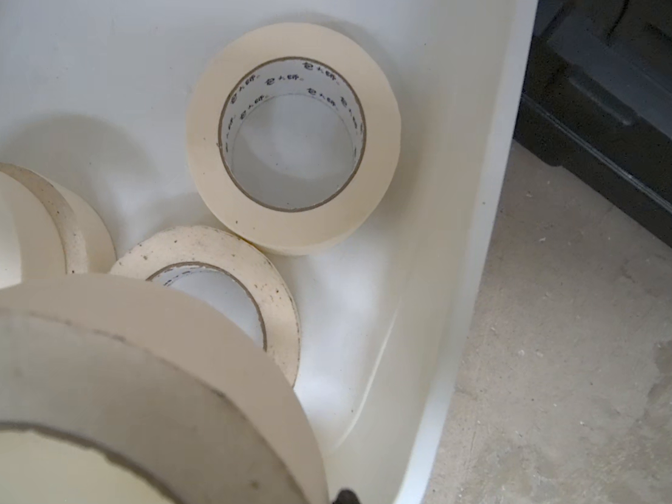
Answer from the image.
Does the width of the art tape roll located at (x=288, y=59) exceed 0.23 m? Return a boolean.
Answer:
False
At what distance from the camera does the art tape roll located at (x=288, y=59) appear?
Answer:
0.226 m
